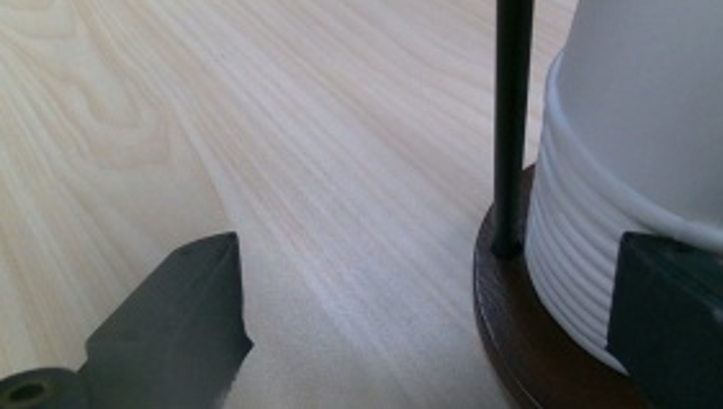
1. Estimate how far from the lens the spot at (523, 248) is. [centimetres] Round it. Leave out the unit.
15
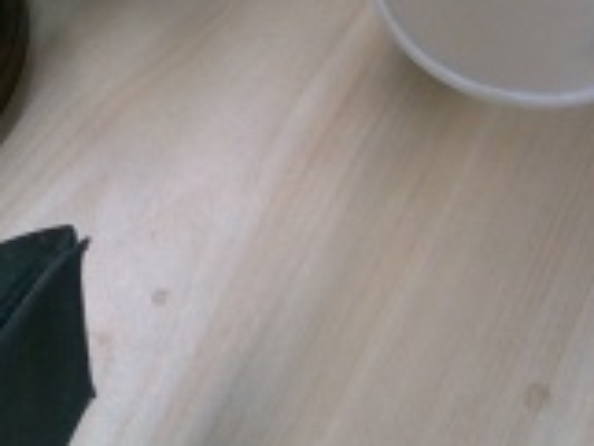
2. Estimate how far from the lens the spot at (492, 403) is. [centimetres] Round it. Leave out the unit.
17
